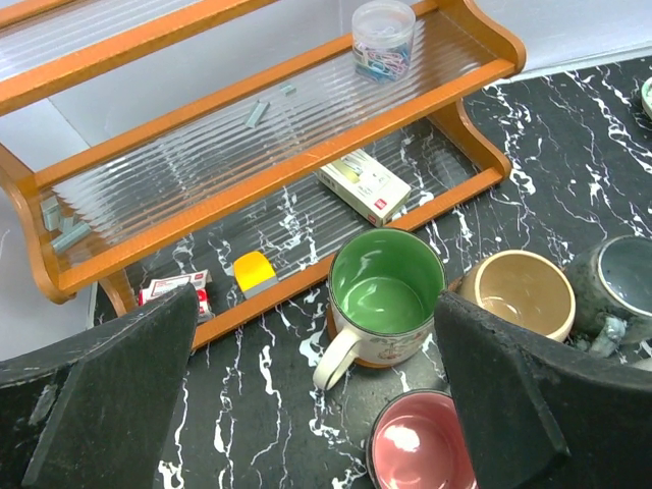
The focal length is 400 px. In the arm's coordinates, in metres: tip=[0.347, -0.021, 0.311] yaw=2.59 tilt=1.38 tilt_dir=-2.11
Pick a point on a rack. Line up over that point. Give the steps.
Rack: pixel (175, 177)
Spot straight below the gripper: (337, 407)
Gap right in the image ~ -0.144 m
Gap up in the image ~ 0.183 m
Image right, in the arm's axes = (cos(yaw), sin(yaw)) = (cos(2.59), sin(2.59)) = (-0.852, 0.524)
Image up, in the arm's axes = (-sin(yaw), cos(yaw)) = (-0.524, -0.852)
Move = gap right * image right + gap up * image up = -0.144 * (-0.852, 0.524) + 0.183 * (-0.524, -0.852) = (0.027, -0.231) m
New position = tip + move = (0.347, -0.021) + (0.027, -0.231) = (0.374, -0.252) m
Distance to move = sqrt(0.027**2 + (-0.231)**2) = 0.233 m
Already lined up (within 0.02 m)? 0.233 >= 0.02, so no
